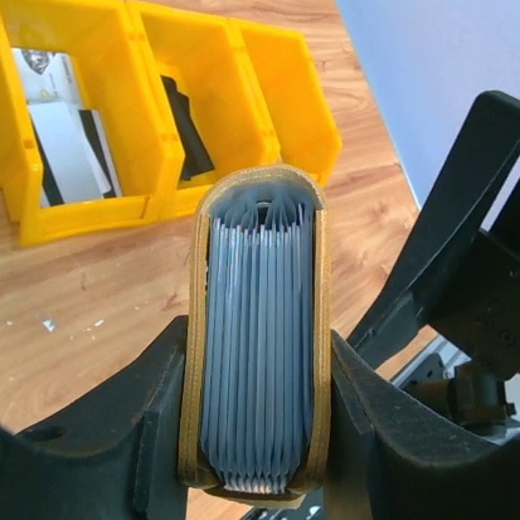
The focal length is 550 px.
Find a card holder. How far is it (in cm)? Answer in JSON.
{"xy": [253, 435], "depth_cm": 10.9}
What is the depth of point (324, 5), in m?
0.825
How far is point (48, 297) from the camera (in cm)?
41.7
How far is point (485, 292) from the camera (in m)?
0.209
